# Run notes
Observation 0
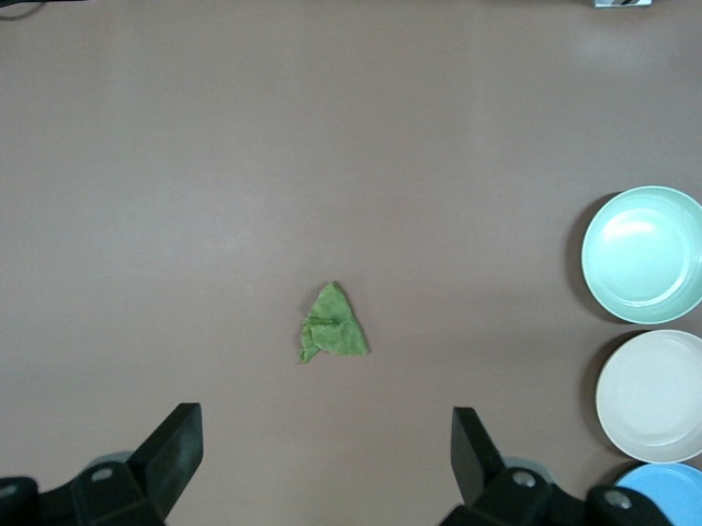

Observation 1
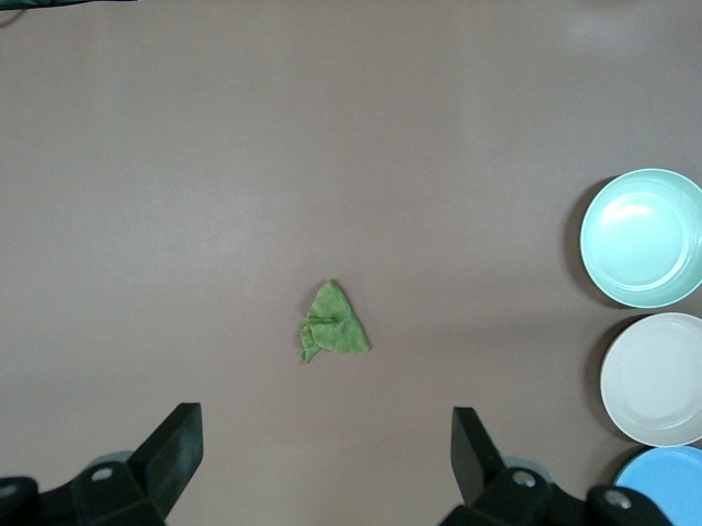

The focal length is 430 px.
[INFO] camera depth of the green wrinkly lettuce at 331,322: 60.9 centimeters
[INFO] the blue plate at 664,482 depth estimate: 63.3 centimeters
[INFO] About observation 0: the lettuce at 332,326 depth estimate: 61.3 centimeters
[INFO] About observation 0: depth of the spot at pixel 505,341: 62.9 centimeters
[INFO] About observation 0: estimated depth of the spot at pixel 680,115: 62.0 centimeters
